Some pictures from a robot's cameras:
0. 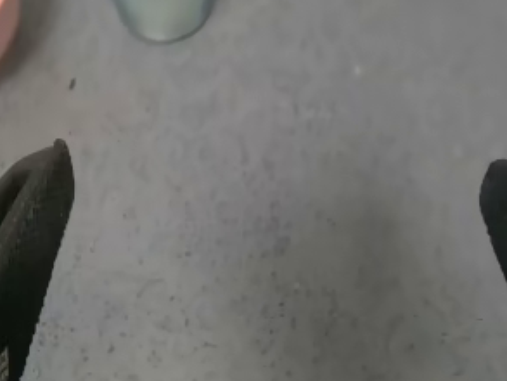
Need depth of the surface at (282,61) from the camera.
0.425 m
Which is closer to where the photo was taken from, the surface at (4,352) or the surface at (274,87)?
The surface at (4,352)
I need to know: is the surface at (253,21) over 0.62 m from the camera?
No
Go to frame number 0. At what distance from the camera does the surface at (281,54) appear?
0.428 m
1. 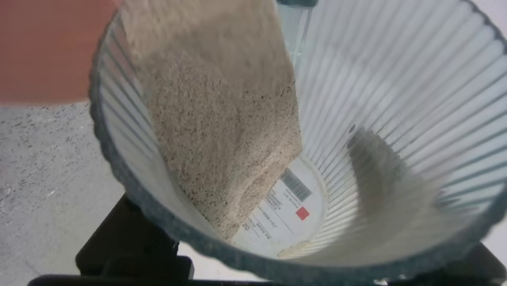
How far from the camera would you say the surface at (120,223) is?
0.074 m
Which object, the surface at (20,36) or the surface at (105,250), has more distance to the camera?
The surface at (20,36)
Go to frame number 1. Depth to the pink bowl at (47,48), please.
0.098 m
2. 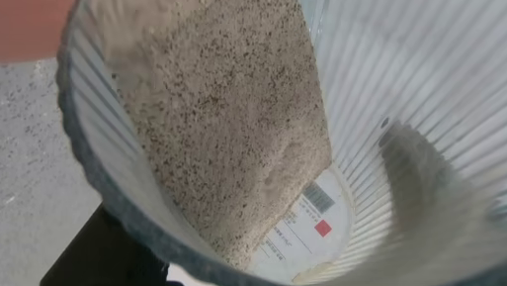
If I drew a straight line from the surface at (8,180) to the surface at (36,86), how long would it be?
0.101 m
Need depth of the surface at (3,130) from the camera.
0.218 m
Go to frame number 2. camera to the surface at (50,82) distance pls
0.221 m
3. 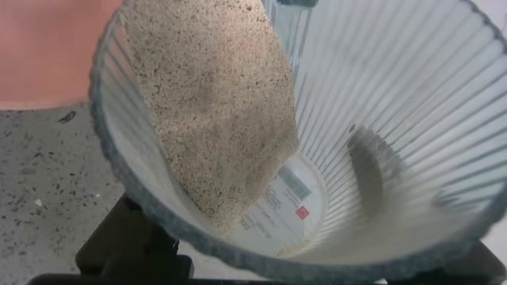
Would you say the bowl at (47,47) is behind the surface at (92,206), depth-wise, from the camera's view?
No
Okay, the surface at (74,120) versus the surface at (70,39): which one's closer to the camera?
The surface at (70,39)
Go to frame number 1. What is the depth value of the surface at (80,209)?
0.392 m
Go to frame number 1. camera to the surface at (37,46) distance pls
0.095 m
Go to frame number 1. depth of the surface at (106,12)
0.119 m
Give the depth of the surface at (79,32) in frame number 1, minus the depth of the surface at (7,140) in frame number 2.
-0.118 m
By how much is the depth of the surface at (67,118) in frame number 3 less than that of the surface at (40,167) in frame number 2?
0.124 m
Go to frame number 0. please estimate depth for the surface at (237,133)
0.399 m
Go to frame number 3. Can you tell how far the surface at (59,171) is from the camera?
0.168 m
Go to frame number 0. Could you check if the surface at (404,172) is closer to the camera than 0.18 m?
No
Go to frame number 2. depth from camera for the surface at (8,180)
0.263 m
